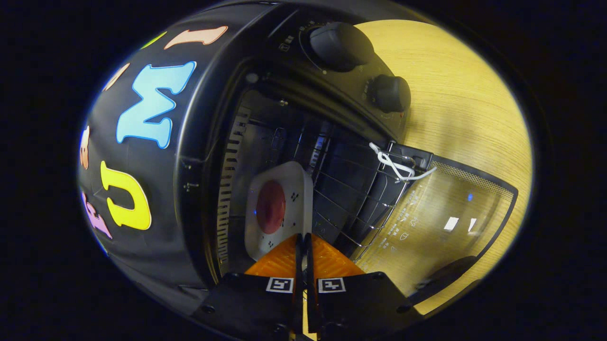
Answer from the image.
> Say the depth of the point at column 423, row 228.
130 millimetres.
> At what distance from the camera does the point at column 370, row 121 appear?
102 millimetres.
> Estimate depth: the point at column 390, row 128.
118 millimetres.
